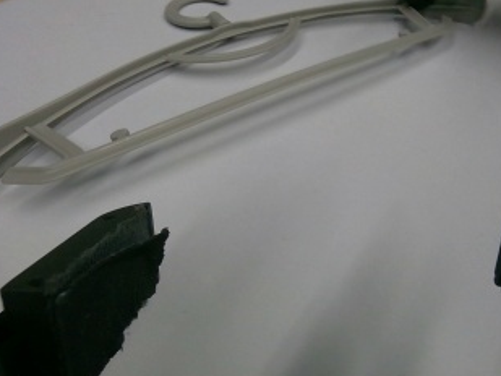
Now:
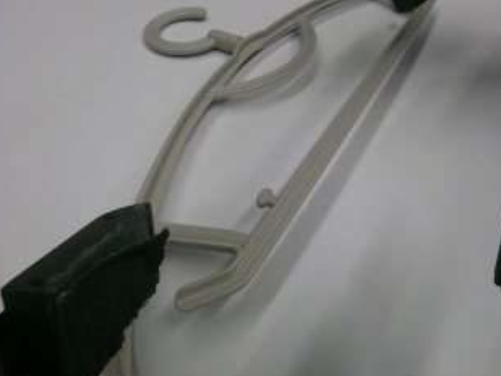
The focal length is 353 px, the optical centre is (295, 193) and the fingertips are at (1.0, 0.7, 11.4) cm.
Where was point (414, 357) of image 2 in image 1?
[409, 357]
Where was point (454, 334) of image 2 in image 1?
[451, 336]
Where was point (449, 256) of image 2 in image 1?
[446, 257]
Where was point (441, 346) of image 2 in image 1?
[437, 347]
